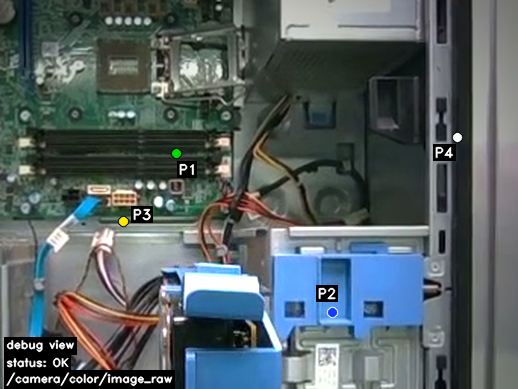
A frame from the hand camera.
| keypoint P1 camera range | 18.3 inches. |
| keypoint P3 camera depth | 18.4 inches. |
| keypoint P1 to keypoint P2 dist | 7.7 inches. |
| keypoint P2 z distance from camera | 13.0 inches. |
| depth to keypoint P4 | 13.5 inches. |
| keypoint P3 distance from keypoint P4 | 9.9 inches. |
